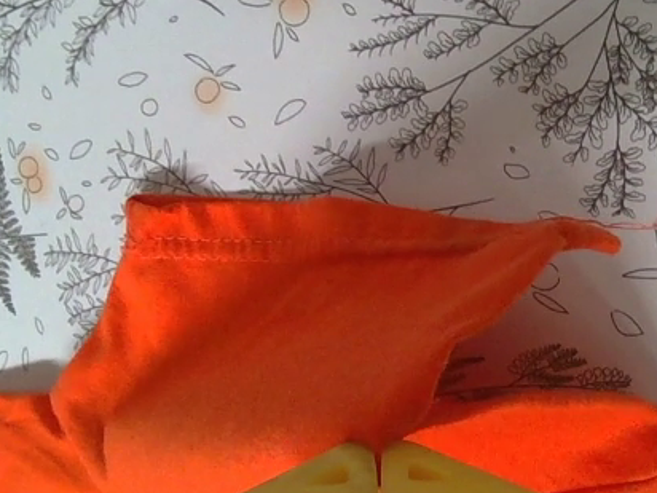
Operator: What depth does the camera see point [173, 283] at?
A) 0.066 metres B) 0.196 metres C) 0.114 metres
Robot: B
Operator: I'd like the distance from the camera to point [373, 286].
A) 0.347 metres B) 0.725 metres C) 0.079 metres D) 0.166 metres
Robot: D
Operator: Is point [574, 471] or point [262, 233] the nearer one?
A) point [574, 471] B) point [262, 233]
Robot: A
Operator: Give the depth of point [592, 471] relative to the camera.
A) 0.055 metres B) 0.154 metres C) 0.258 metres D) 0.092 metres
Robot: B
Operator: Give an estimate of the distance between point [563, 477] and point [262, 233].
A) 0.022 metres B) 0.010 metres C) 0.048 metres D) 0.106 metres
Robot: D
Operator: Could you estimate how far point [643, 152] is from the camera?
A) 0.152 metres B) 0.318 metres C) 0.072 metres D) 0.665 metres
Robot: A
